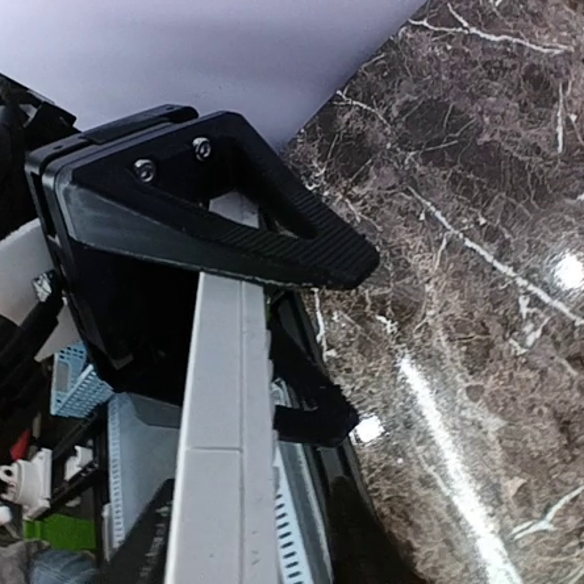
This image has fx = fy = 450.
Looking at this wrist-camera photo, should the end effector go up or down to be pointed right at the remote control located at [221, 401]?
Up
